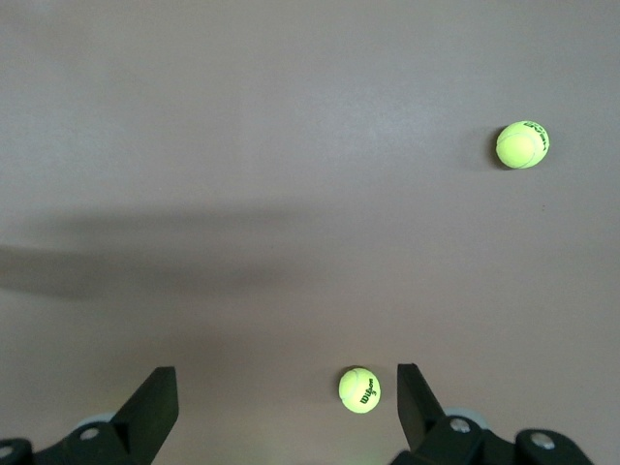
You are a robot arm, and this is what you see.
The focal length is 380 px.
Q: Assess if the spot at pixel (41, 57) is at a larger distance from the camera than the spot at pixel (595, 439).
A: no
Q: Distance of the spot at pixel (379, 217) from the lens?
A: Roughly 0.596 m from the viewpoint.
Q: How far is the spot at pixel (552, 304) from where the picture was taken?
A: 0.619 m or so.
